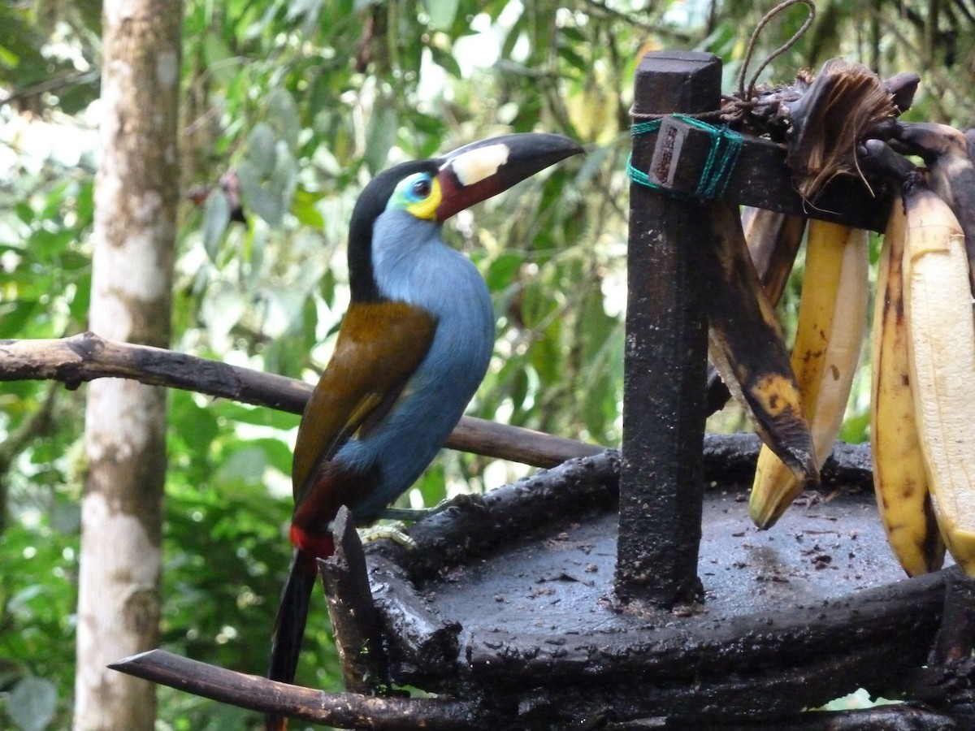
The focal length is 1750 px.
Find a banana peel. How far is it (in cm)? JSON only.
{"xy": [819, 355], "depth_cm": 110.5}
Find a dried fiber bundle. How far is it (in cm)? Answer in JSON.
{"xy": [834, 123], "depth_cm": 99.5}
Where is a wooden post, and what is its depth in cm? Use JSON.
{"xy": [662, 355], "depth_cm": 104.8}
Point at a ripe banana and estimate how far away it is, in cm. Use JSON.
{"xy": [899, 418], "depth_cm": 106.1}
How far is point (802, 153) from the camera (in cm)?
99.3
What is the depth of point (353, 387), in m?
1.422
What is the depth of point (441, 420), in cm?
143.8
